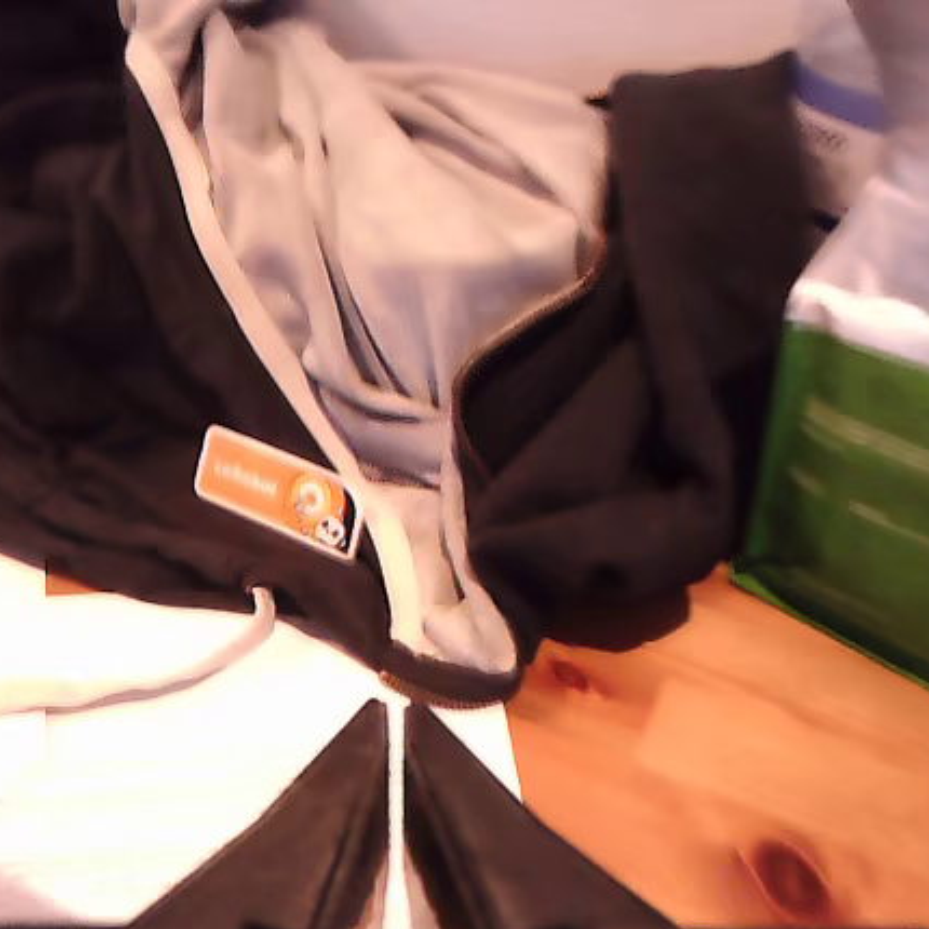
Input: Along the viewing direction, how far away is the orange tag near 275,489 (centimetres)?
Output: 46.5 cm from the camera.
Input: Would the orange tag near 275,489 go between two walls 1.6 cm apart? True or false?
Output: False.
